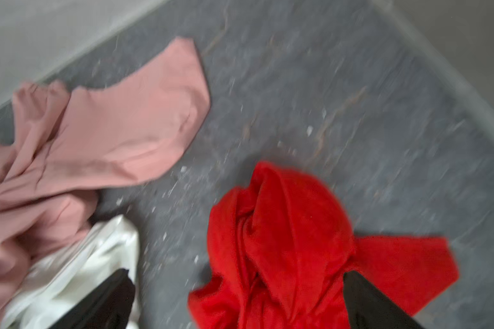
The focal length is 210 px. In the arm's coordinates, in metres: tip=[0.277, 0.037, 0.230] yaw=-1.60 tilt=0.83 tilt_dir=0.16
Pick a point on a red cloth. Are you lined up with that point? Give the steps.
Red cloth: at (283, 247)
Where the gripper would land, going straight down: (260, 257)
Offset right in the image ~ 0.021 m
Offset up in the image ~ 0.008 m
Image right, in the arm's axes = (cos(yaw), sin(yaw)) = (cos(-1.60), sin(-1.60)) = (-0.029, -1.000)
Image up, in the arm's axes = (-sin(yaw), cos(yaw)) = (1.000, -0.029)
Move = offset right * image right + offset up * image up = 0.021 * (-0.029, -1.000) + 0.008 * (1.000, -0.029) = (0.007, -0.021) m
Goal = tip + move = (0.277, 0.037) + (0.007, -0.021) = (0.284, 0.016) m
Length of the move = sqrt(0.007**2 + (-0.021)**2) = 0.022 m
Lined up (within 0.02 m)? 0.022 >= 0.02, so no
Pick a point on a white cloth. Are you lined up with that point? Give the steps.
White cloth: at (62, 278)
Where the gripper would land, going straight down: (260, 257)
Offset right in the image ~ -0.262 m
Offset up in the image ~ -0.029 m
Image right, in the arm's axes = (cos(yaw), sin(yaw)) = (cos(-1.60), sin(-1.60)) = (-0.029, -1.000)
Image up, in the arm's axes = (-sin(yaw), cos(yaw)) = (1.000, -0.029)
Move = offset right * image right + offset up * image up = -0.262 * (-0.029, -1.000) + (-0.029) * (1.000, -0.029) = (-0.021, 0.263) m
Goal = tip + move = (0.277, 0.037) + (-0.021, 0.263) = (0.256, 0.300) m
Length of the move = sqrt((-0.021)**2 + 0.263**2) = 0.264 m
Lined up (within 0.02 m)? 0.264 >= 0.02, so no
